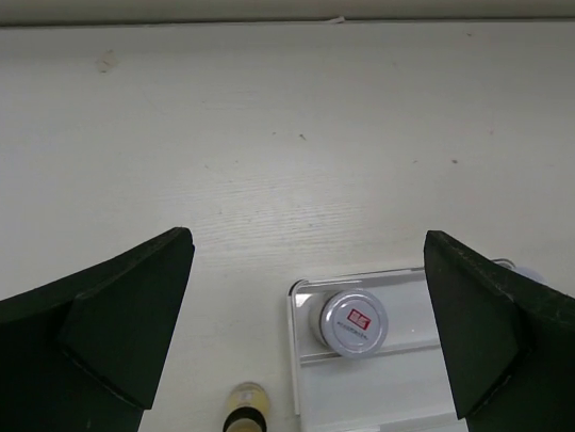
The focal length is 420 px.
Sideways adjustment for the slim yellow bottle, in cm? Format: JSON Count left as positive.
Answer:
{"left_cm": 5.2}
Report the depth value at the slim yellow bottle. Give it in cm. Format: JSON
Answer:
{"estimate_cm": 31.5}
